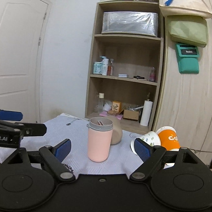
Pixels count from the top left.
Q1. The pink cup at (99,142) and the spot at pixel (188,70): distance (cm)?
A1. 62.5 centimeters

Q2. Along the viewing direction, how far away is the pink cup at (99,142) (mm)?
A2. 285 millimeters

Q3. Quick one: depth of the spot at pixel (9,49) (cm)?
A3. 84.3 centimeters

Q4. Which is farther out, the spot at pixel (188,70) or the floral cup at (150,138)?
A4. the spot at pixel (188,70)

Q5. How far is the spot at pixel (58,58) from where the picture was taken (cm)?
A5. 126.7 centimeters

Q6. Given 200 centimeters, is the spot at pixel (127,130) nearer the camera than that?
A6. yes

